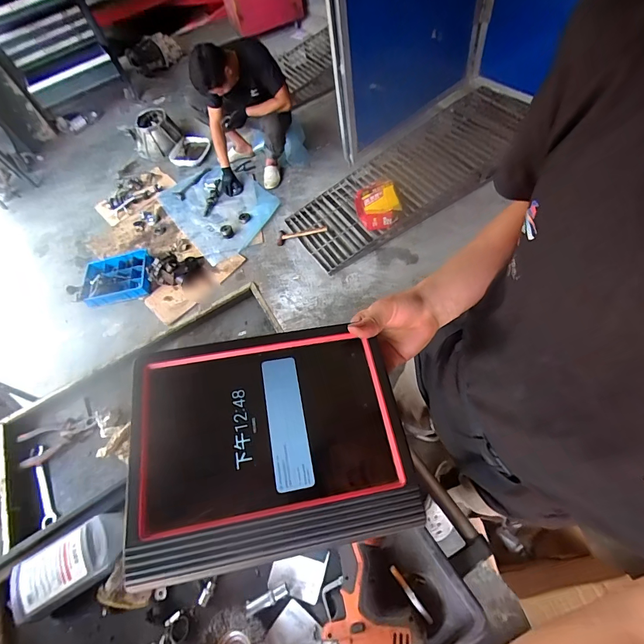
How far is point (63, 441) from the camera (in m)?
0.796
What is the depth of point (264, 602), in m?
0.474
